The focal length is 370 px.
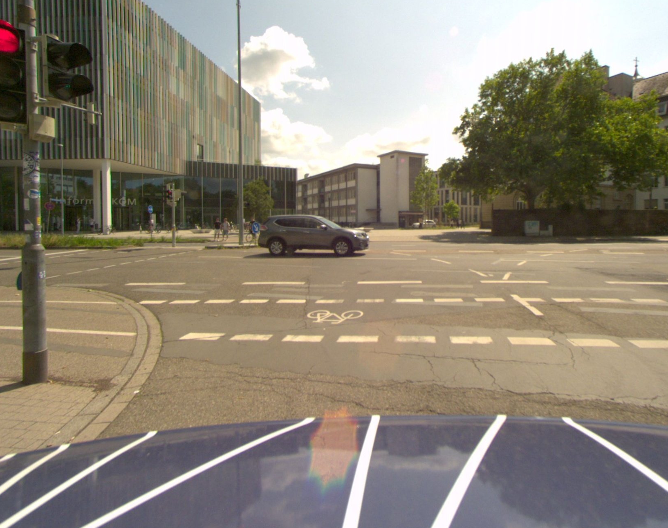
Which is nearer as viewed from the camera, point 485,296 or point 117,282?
point 485,296

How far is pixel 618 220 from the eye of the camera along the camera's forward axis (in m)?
29.7

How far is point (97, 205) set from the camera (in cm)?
5088

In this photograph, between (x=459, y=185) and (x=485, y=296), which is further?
(x=459, y=185)

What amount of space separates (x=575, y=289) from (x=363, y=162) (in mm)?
58378

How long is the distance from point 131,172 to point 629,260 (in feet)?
188

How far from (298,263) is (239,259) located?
10.7 ft

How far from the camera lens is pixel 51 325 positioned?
666 centimetres

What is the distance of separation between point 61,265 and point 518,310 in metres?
16.2

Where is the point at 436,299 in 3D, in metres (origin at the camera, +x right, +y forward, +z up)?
(2.21, 7.75, -0.75)

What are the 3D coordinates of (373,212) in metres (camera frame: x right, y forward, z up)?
(7.53, 66.84, 9.42)

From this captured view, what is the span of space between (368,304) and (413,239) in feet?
80.6

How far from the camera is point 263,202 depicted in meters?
39.6

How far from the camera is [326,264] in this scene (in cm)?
1341

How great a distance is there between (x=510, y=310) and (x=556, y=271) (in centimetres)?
628

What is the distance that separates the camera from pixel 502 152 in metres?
28.3

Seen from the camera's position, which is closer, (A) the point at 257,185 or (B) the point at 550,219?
(B) the point at 550,219

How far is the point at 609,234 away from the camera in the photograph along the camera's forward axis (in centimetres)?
2992

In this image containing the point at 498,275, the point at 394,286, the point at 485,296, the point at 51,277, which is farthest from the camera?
the point at 51,277

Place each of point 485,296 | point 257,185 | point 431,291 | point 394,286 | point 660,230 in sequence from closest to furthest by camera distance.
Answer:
point 485,296
point 431,291
point 394,286
point 660,230
point 257,185

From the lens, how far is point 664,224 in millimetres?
29172

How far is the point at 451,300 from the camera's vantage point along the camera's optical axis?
765 cm

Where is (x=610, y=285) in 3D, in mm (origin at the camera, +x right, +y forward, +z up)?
(7336, 9127, -580)
